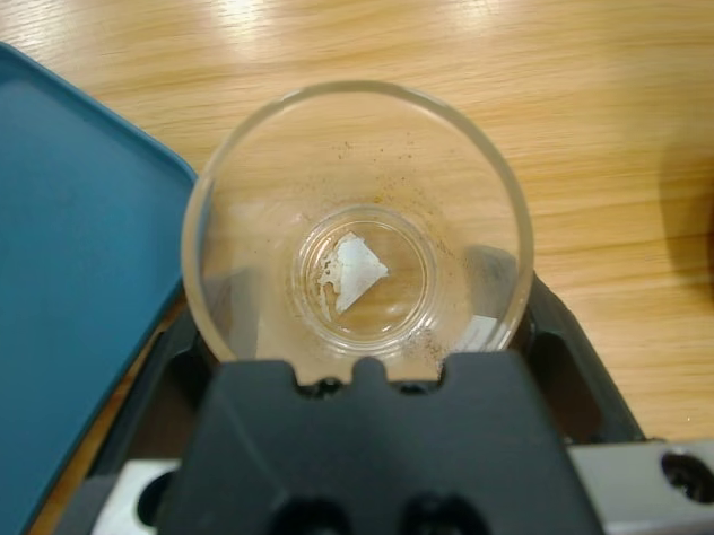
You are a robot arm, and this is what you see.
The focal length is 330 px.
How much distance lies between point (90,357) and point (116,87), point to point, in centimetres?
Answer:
12.7 centimeters
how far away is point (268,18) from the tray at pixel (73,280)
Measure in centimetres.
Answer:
15.1 centimeters
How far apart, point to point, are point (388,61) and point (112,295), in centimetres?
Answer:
16.4 centimeters
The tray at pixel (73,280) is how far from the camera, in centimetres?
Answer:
15.4 centimeters
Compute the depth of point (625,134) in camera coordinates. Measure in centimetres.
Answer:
15.1 centimeters
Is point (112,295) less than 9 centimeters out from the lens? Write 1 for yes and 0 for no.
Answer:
0
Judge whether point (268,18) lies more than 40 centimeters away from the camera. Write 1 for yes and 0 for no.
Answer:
0
